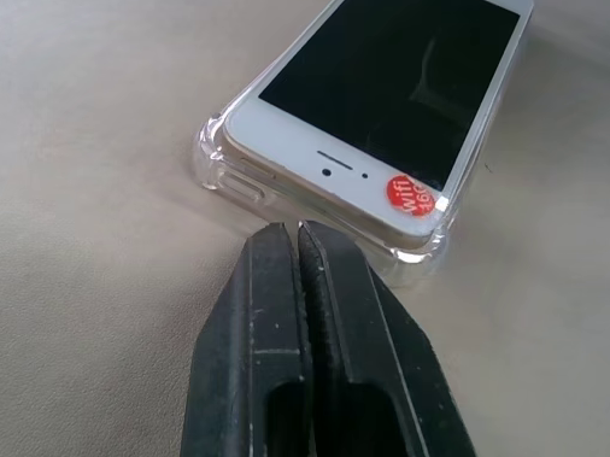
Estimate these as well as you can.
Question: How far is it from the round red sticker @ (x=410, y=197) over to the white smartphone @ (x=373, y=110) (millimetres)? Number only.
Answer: 28

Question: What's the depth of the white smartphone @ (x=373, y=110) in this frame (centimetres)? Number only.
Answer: 12.2

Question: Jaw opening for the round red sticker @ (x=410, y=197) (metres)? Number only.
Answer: 0.011

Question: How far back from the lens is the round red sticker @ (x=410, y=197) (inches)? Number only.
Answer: 4.2

